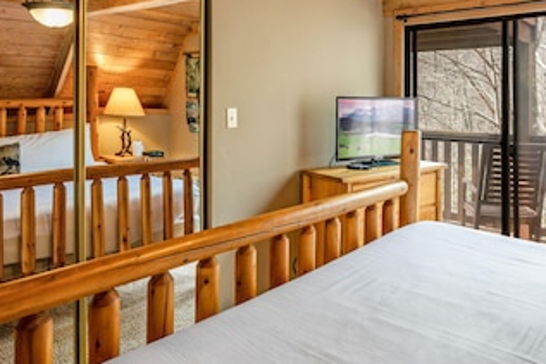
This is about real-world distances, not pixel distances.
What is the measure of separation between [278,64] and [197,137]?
2.51ft

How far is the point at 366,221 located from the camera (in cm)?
216

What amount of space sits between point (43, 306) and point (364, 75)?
3.19 m

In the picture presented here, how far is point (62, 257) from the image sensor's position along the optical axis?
250 centimetres

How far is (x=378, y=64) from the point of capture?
398 centimetres

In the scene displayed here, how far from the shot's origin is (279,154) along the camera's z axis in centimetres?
329

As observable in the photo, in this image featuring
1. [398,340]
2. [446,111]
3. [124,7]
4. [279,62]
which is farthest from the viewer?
[446,111]

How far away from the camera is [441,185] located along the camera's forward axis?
11.9 feet

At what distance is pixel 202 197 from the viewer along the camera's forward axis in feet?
9.58

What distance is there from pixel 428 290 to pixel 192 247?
0.74 m

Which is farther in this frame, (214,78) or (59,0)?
(214,78)

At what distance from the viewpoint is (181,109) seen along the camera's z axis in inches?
110

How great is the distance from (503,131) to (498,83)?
1.36 feet

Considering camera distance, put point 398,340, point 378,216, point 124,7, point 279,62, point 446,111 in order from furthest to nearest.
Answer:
point 446,111
point 279,62
point 124,7
point 378,216
point 398,340

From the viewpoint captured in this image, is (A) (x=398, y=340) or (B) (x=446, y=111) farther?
(B) (x=446, y=111)

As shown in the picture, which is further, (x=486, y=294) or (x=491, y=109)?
(x=491, y=109)

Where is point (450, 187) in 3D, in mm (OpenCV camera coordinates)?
(1663, 54, 4172)

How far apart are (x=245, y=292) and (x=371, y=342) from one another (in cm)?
55

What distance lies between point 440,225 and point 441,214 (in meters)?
1.87

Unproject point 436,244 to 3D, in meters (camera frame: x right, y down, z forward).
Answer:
(0.69, 0.26, 1.90)

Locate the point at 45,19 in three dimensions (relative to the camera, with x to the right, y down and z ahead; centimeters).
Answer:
(-100, -76, 237)

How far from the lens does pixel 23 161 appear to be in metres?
2.36

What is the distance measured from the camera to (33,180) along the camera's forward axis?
7.85 ft
